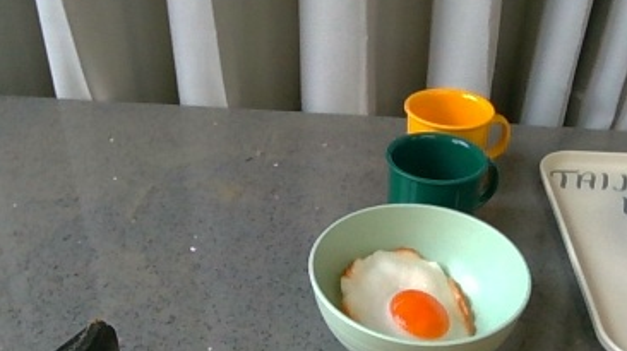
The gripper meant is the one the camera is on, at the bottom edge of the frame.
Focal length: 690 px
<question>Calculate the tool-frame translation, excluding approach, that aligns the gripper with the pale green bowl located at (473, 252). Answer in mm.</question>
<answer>The sideways and vertical offset from the gripper's axis to the pale green bowl located at (473, 252) is 88 mm right and 182 mm down.</answer>
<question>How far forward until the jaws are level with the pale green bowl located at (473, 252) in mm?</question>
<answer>Approx. 293 mm.</answer>
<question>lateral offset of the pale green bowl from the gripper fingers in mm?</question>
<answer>88 mm right to line up with the pale green bowl.</answer>
